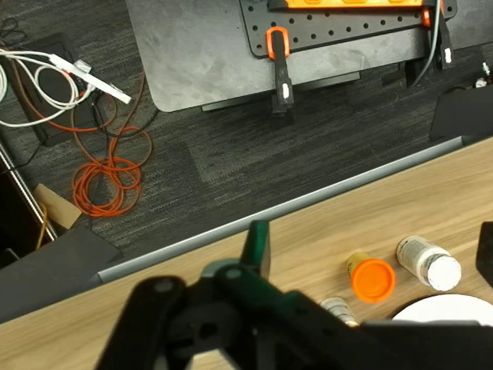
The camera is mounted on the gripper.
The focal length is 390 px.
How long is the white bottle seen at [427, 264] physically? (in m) ~0.088 m
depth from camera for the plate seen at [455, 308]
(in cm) ~50.2 cm
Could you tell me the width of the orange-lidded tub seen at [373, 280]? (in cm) ~5.3 cm
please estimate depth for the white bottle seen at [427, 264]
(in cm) ~43.4 cm
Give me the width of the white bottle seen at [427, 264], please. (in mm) ~45 mm
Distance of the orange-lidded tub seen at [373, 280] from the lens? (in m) ~0.451 m
